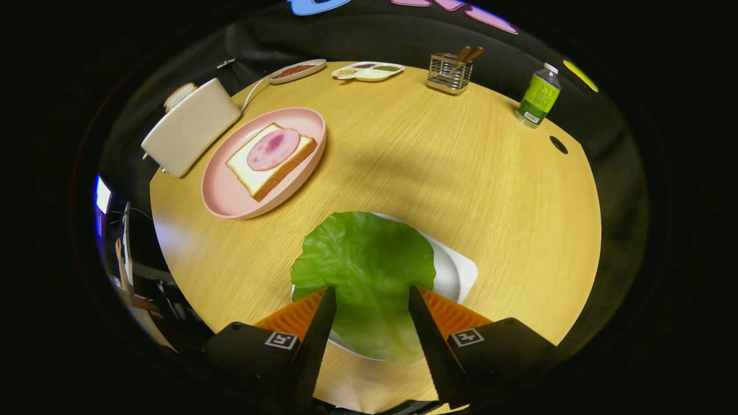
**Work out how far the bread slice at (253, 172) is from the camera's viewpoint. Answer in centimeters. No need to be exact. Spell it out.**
Twenty centimetres.

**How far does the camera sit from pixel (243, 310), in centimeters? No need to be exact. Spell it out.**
Seventeen centimetres.

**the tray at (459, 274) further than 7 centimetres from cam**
Yes.

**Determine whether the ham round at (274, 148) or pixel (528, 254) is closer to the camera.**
Pixel (528, 254).

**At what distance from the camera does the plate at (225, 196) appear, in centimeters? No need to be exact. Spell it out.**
Twenty-one centimetres.

